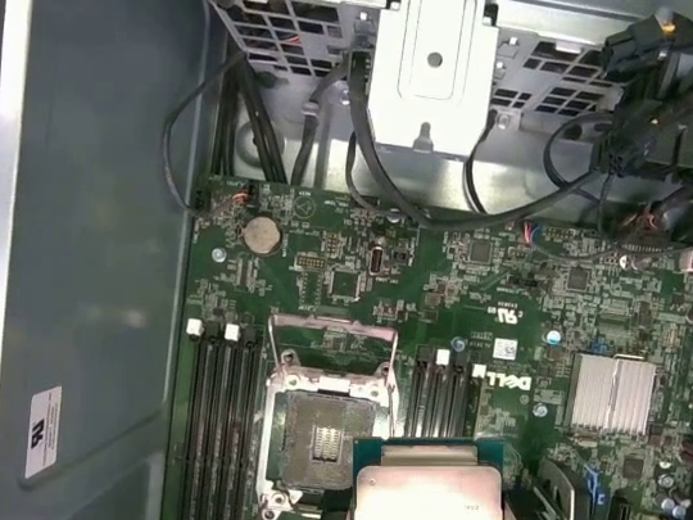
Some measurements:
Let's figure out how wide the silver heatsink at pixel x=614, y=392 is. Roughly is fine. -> 5 centimeters
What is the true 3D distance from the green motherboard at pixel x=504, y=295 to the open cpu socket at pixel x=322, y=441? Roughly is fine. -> 14 centimeters
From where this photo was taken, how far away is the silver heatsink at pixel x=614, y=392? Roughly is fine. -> 29 centimeters
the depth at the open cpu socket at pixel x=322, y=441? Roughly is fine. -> 30 centimeters
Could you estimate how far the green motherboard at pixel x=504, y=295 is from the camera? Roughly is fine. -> 30 centimeters
